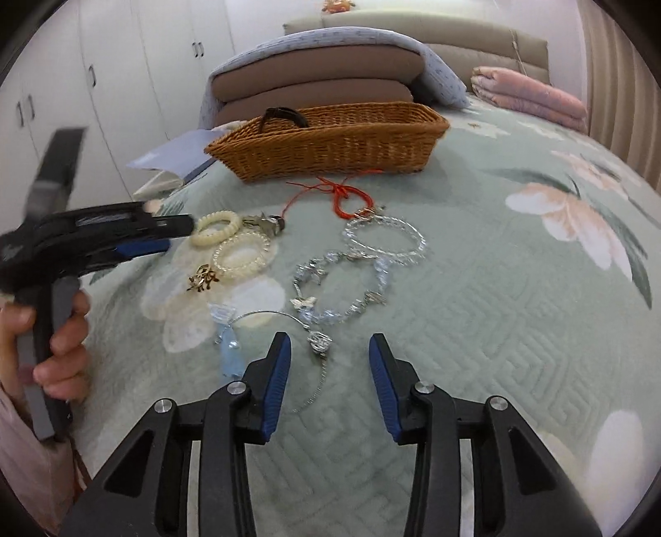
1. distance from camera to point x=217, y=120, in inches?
The depth is 25.7 inches.
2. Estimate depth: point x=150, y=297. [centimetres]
It's about 17.8 centimetres away.
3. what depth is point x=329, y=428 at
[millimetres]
The depth is 100 millimetres.
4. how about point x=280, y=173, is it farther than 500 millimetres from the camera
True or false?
False.
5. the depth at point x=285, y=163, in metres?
It's about 0.270 metres away.
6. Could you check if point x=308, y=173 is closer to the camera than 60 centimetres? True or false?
True.
